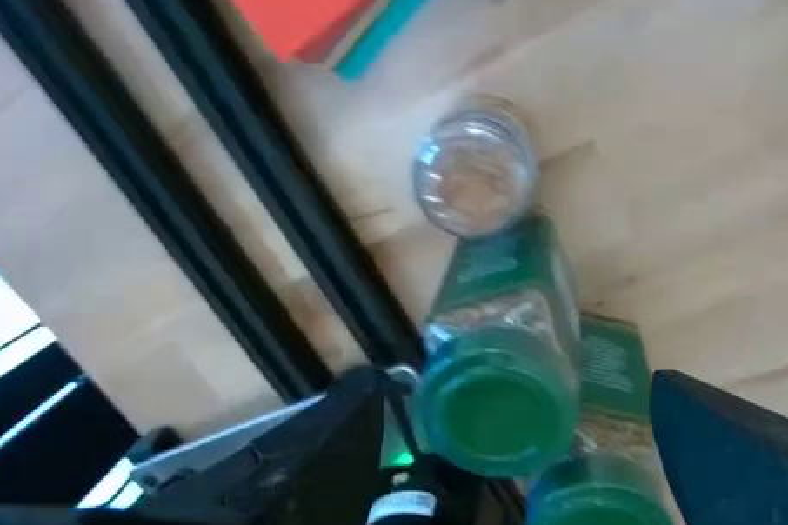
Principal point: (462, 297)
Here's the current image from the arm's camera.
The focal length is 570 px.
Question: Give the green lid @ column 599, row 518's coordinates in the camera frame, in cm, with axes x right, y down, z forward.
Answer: 4.0, 6.5, 16.4

